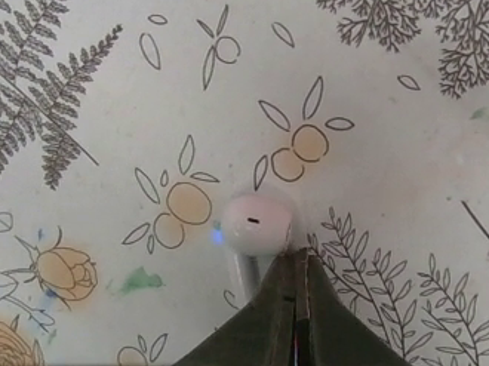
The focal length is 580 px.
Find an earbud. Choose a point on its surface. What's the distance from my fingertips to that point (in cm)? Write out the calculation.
Where the fingertips would meet: pixel (297, 269), depth ≈ 14.9 cm
Earbud: pixel (258, 221), depth ≈ 14.7 cm
Ahead = object depth - fingertip depth = 14.7 - 14.9 = -0.2 cm
Right of the fingertips ≈ -1.0 cm
Down from the fingertips ≈ -1.2 cm
Total distance = √(ahead² + right² + down²) = √((-0.2)² + (-1.0)² + (-1.2)²) = 1.6 cm
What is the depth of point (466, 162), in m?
0.141
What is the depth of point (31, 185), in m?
0.164
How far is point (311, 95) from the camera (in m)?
0.145
